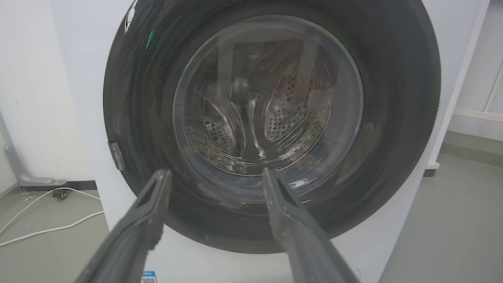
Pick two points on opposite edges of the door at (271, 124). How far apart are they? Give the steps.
Real span ~ 49.7 cm
Opposite edges: (104, 124), (433, 124)
Span in the image = 433 - 104 = 329 px
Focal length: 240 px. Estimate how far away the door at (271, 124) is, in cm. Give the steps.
Depth = focal length * real span / span in the image = 240 * 49.7 / 329 = 36.3 cm
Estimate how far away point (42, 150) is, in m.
1.033
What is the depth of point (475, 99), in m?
1.332
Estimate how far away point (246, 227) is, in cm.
44.0
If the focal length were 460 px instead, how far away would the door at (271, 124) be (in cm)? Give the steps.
Depth = focal length * real span / span in the image = 460 * 49.7 / 329 = 69.5 cm
